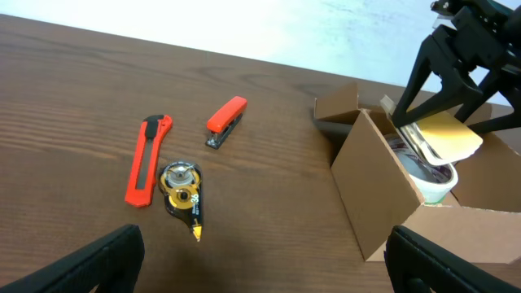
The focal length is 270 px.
Input: A crop window starts centred on the image; to move it farther from the red cutter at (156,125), should it slide left or right?
Output: right
Input: From the wrist camera's view, if the gripper slides left, is it moving away from or toward the red cutter?
Output: toward
